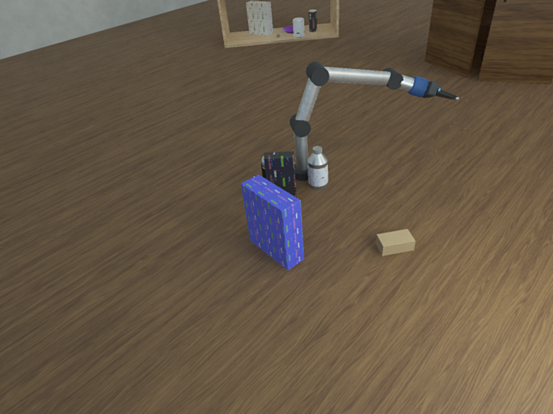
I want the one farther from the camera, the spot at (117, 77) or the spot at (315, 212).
spot at (117, 77)
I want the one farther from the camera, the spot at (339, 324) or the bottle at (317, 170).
bottle at (317, 170)
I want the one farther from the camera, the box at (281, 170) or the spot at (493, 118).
spot at (493, 118)
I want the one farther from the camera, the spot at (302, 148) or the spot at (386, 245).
spot at (302, 148)
